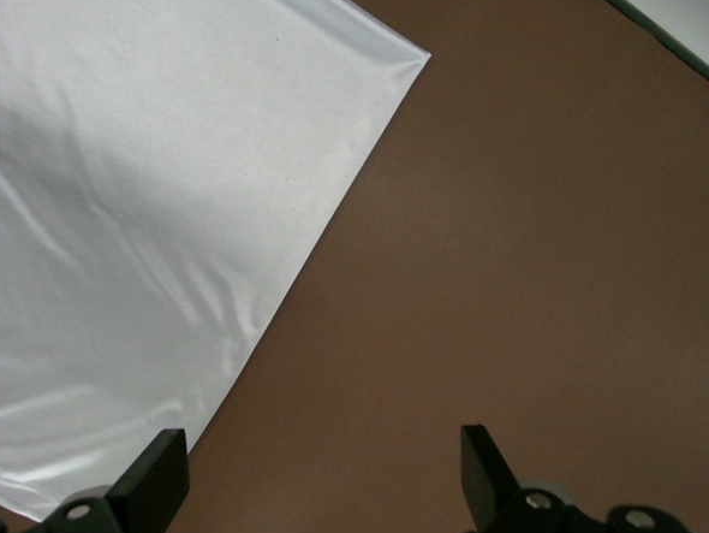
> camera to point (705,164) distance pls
57.3 centimetres.
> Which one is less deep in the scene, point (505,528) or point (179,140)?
Point (505,528).
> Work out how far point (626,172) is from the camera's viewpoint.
56.4 centimetres.
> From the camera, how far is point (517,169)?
54.8 centimetres.
